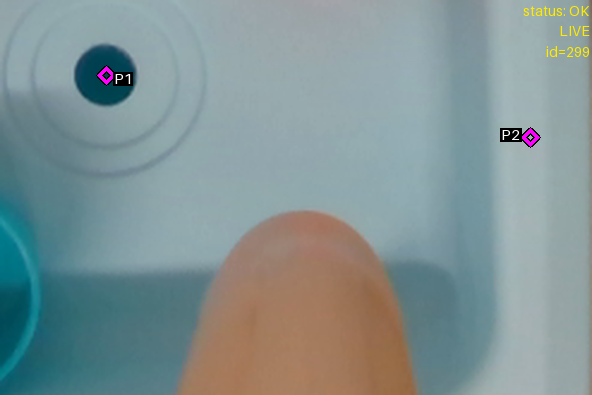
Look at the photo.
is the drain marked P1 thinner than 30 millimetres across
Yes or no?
yes
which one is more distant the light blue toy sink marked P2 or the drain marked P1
the drain
